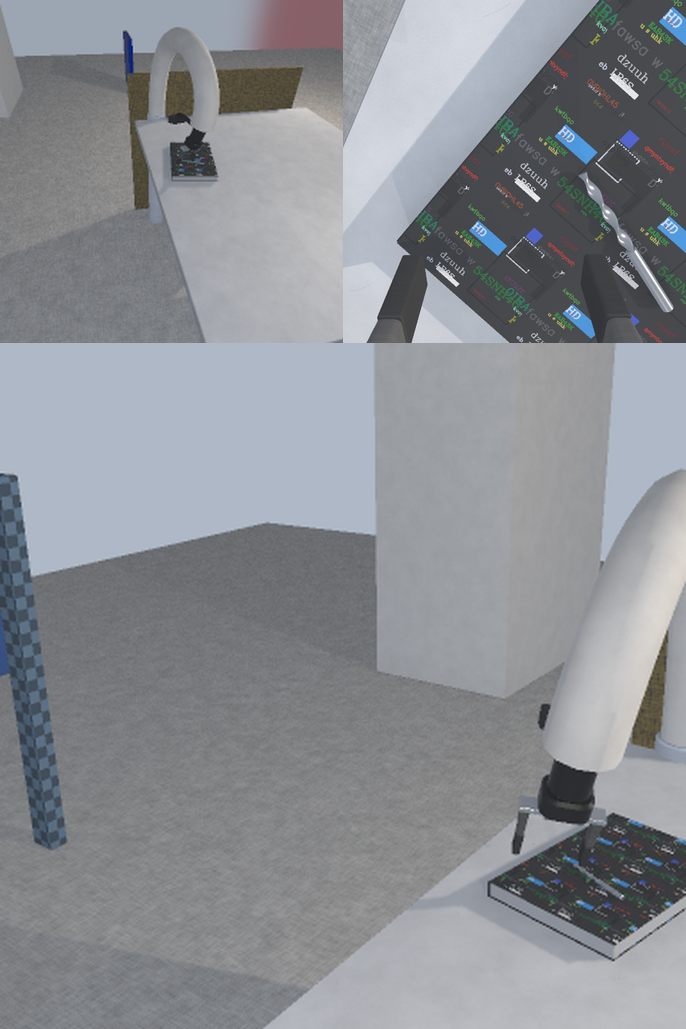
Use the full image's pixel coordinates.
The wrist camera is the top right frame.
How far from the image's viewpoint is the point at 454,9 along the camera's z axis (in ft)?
0.52

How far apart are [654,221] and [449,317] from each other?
13.0cm

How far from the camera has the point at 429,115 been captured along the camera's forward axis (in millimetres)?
168

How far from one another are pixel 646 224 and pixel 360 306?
0.18 meters

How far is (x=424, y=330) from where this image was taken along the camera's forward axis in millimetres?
191

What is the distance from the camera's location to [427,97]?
0.17 m

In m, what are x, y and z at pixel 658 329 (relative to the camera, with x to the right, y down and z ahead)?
(0.070, 0.077, 0.155)

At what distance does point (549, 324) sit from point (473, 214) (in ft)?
0.23

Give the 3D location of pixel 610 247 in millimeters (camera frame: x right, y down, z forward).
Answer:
(45, 36, 150)

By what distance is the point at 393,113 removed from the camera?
170mm

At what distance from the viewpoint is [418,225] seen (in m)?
0.16

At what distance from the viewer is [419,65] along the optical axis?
0.16 metres

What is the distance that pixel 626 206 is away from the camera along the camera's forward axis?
0.480 feet

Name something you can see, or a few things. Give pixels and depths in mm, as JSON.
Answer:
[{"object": "book", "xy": [656, 156], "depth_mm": 141}]
